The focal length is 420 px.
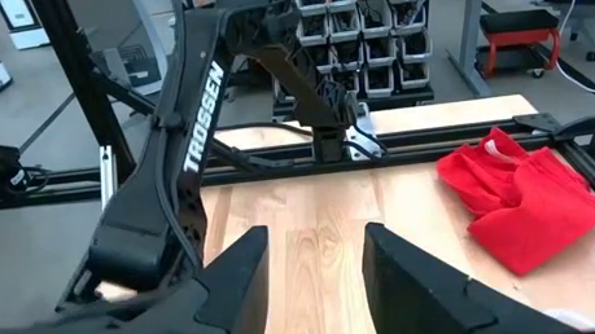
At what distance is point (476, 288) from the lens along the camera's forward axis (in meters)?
0.071

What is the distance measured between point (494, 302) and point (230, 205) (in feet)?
2.105

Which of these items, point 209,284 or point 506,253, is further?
point 506,253

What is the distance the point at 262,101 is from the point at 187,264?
2491mm

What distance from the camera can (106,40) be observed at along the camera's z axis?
2290mm

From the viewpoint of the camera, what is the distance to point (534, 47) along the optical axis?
8.784 feet

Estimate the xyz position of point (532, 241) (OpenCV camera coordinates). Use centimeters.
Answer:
(28.1, 9.0, 51.7)

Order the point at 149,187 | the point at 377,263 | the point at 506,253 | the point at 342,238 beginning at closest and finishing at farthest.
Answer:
the point at 377,263 < the point at 149,187 < the point at 506,253 < the point at 342,238

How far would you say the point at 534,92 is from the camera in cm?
247.3

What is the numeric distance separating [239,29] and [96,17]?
2220 millimetres

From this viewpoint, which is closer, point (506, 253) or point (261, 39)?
point (261, 39)

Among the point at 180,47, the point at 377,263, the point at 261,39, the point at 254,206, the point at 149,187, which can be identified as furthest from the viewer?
the point at 254,206

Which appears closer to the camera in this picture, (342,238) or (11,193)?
(342,238)

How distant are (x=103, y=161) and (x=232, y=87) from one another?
2.326 m

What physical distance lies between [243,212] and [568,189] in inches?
17.96

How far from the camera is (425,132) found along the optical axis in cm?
75.0

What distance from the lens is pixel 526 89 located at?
2.513 metres

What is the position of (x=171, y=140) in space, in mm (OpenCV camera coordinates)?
(-98, -21, 322)

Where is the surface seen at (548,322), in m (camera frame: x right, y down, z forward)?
(0.035, 0.022, 0.060)

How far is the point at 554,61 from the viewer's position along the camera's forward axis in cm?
256.0

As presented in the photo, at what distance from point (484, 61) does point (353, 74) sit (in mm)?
914

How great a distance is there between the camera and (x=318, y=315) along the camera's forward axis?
19.89 inches

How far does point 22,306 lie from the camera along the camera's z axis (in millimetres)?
1641
